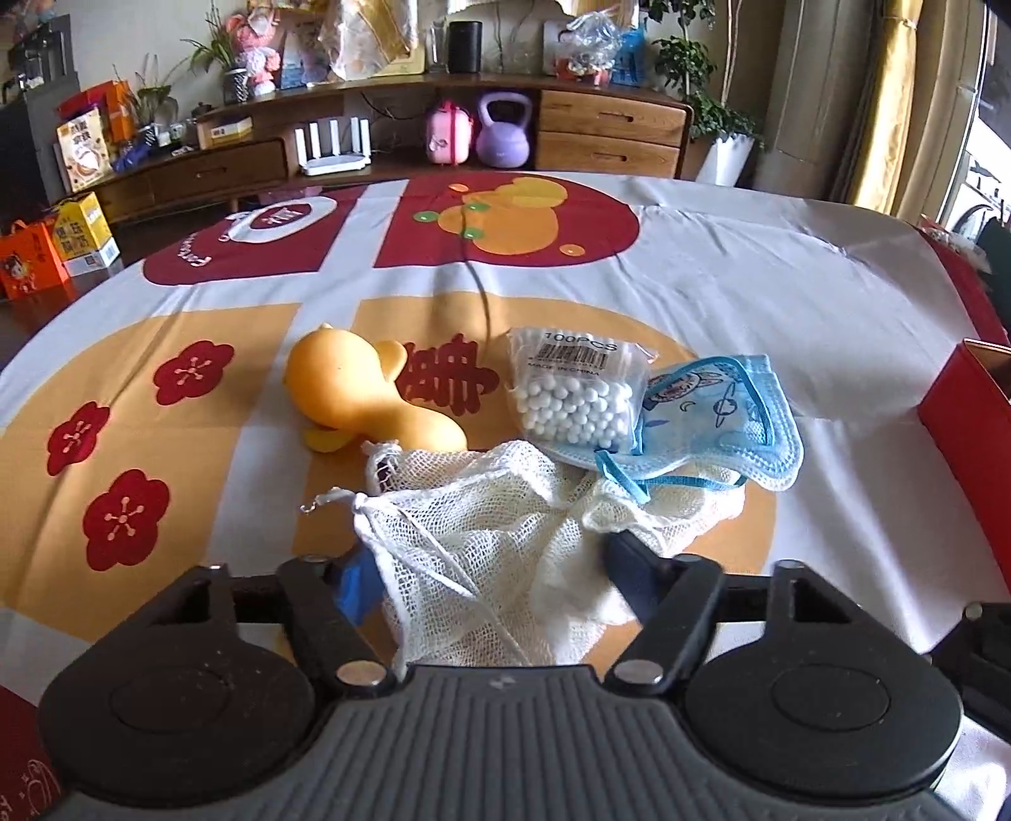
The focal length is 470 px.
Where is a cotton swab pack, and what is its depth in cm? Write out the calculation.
Position in the image: (579, 392)
Opposite edges: (513, 380), (642, 406)
Size in pixels = √((642 - 513)² + (406 - 380)²) = 132 px
Real size ≈ 5.1 cm
Distance from the camera = focal length · real size / size in pixels = 470 · 5.1 / 132 = 18.2 cm
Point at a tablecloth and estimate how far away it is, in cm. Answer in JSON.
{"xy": [790, 297], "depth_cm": 31.7}
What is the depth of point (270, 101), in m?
1.179
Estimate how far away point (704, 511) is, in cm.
15.0
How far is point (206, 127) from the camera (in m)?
1.172
